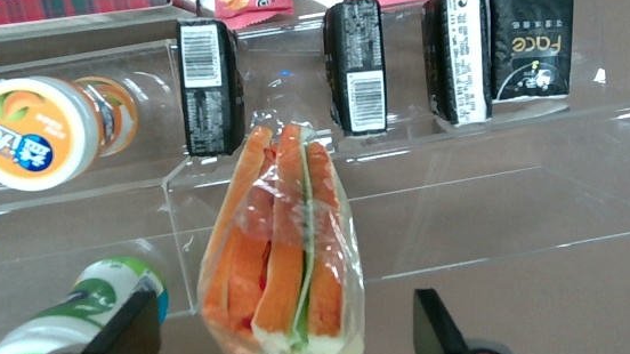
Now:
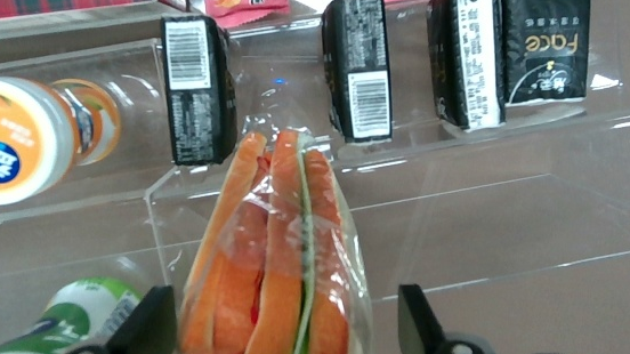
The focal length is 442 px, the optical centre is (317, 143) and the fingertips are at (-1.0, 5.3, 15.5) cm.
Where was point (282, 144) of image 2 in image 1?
[286, 137]
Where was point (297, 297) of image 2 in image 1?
[299, 267]
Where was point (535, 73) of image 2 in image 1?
[521, 72]
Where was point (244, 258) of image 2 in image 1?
[255, 232]
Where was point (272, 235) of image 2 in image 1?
[277, 214]
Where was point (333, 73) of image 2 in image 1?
[333, 72]
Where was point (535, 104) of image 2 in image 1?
[521, 101]
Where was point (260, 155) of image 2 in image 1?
[267, 147]
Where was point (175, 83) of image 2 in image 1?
[189, 82]
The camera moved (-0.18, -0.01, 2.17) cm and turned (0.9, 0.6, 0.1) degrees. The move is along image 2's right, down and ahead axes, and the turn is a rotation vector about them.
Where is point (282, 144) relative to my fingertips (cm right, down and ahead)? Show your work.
In image 1: (286, 137)
Lens distortion: small
Without the rotation = (286, 137) rotated by (-0.9, -0.6, -0.1) degrees = (281, 144)
Shift in x = 281 - 282 = -1 px, too small to triangulate
Estimated depth ≈ 20.2 cm
Right of the camera = (x - centre x) × depth / focal length = (282 - 317) × 20.2 / 442 = -1.6 cm
Down from the camera = (y - centre y) × depth / focal length = (144 - 143) × 20.2 / 442 = 0.0 cm
From the fingertips = (right, down, depth) - fingertips = (-1.6, 0.0, 20.2) - (-1.0, 5.3, 15.5) = (-0.6, -5.3, 4.7) cm
Between the fingers? no
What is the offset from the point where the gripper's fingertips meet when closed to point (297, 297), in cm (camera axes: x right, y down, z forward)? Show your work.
In image 1: (299, 267)
Lens distortion: small
Without the rotation = (299, 267) rotated by (-0.9, -0.6, -0.1) degrees = (294, 275)
Shift in y = 275 - 297 = -22 px
Pixels from centre = 275 - 143 = 132 px
Depth = (focal length × move down - pixels from centre × move ahead) / shift = (442 × (-0.01) - 132 × 2.17) / (-22) = (-4.42 - 286.44) / (-22) = -290.86 / (-22) = 13.2 cm
Right of the camera = (x - centre x) × depth / focal length = (297 - 317) × 13.2 / 442 = -0.6 cm
Down from the camera = (y - centre y) × depth / focal length = (297 - 143) × 13.2 / 442 = 4.6 cm
From the fingertips = (right, down, depth) - fingertips = (-0.6, 4.6, 13.2) - (-1.0, 5.3, 15.5) = (0.4, -0.7, -2.3) cm
Between the fingers? yes
